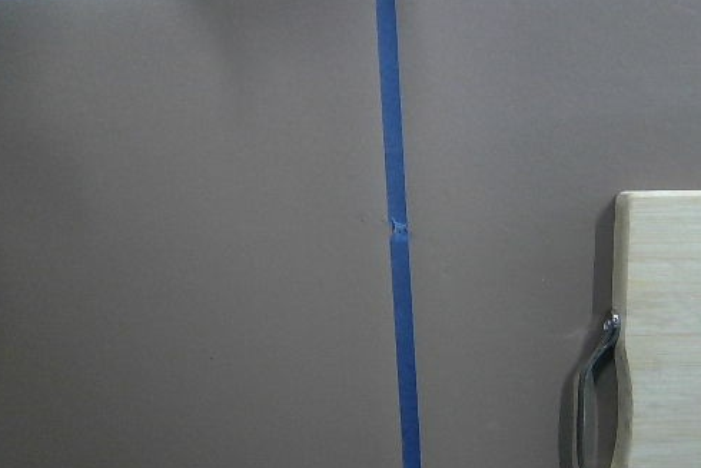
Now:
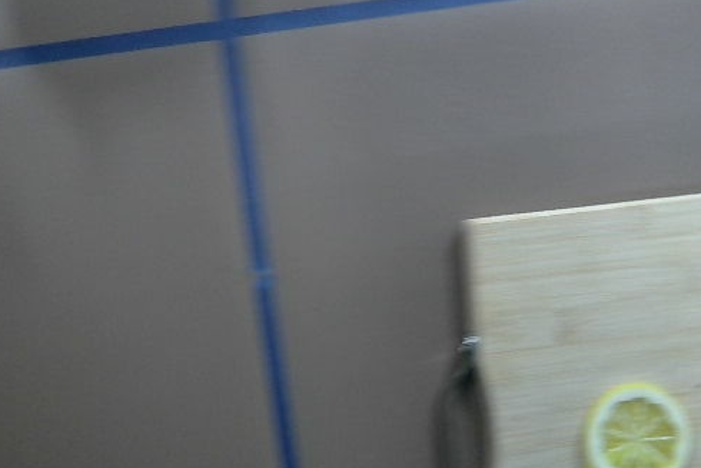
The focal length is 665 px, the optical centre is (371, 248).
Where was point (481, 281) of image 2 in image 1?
[634, 258]
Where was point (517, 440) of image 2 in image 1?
[652, 428]
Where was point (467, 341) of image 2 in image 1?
[614, 319]
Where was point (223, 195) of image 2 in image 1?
[366, 143]
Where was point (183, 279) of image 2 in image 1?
[316, 228]
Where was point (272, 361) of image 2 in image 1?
[400, 322]
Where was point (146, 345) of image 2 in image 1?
[272, 293]
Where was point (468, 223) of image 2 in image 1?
[628, 196]
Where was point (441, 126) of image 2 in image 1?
[605, 87]
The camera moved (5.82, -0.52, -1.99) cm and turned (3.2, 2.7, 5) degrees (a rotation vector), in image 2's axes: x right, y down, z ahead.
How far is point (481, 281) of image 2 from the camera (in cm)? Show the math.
In image 1: (634, 258)
Lens distortion: small
Without the rotation = (634, 258) rotated by (-3.2, -2.7, -5) degrees = (600, 273)
Parallax in x = 600 − 481 = 119 px
Pixels from centre = 600 − 371 = 229 px
Depth = (focal length × move right − pixels from centre × move ahead) / parallax = (665 × 5.82 − 229 × (-1.99)) / 119 = (3870.3 − (-455.71)) / 119 = 4326.01 / 119 = 36.4 cm
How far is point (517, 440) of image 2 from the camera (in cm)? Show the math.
In image 1: (652, 428)
Lens distortion: small
Without the rotation = (652, 428) rotated by (-3.2, -2.7, -5) degrees = (636, 441)
Parallax in x = 636 − 517 = 119 px
Pixels from centre = 636 − 371 = 265 px
Depth = (focal length × move right − pixels from centre × move ahead) / parallax = (665 × 5.82 − 265 × (-1.99)) / 119 = (3870.3 − (-527.35)) / 119 = 4397.65 / 119 = 37.0 cm
